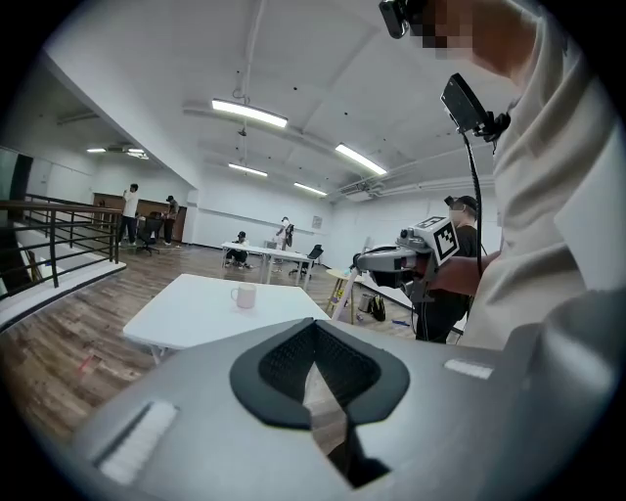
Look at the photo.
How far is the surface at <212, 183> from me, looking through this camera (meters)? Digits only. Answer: 4.61
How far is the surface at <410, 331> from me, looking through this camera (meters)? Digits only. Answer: 1.93
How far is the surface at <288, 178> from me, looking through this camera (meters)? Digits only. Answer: 5.26
